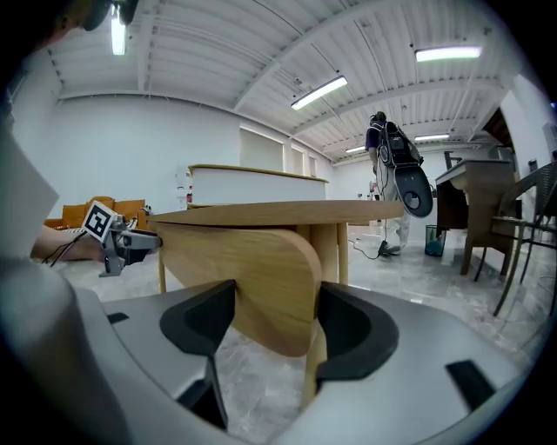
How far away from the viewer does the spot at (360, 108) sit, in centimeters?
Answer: Approx. 209.4 centimeters
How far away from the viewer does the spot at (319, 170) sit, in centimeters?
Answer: Approx. 493.8 centimeters
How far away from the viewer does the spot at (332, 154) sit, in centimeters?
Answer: Approx. 498.4 centimeters
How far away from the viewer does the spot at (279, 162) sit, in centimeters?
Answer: Approx. 366.9 centimeters
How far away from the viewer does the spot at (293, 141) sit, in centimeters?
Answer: Approx. 392.1 centimeters
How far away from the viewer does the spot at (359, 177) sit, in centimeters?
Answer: Approx. 479.0 centimeters
